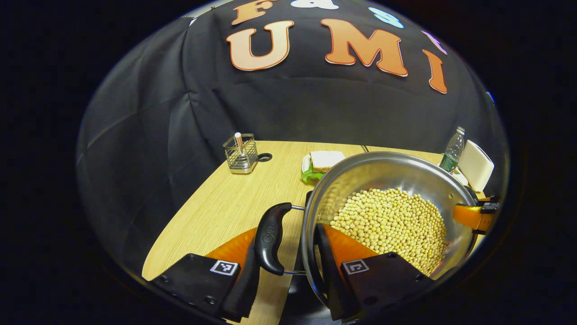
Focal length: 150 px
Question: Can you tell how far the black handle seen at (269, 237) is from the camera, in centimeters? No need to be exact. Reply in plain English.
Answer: The distance from the camera to the black handle seen at (269, 237) is 10 centimeters.

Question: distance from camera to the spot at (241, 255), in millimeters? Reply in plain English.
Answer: The spot at (241, 255) appears at a camera distance of 80 millimeters.

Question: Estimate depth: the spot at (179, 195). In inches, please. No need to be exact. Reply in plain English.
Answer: The estimated depth of the spot at (179, 195) from the camera is 22 inches.

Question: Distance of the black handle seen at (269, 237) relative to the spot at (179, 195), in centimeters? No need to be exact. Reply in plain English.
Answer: Measured in 3D, the distance from the spot at (179, 195) to the black handle seen at (269, 237) is 72 centimeters.

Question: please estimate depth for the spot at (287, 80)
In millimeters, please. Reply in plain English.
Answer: The z-distance from the camera to the spot at (287, 80) is 484 millimeters.

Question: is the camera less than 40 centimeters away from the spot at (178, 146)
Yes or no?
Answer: No.

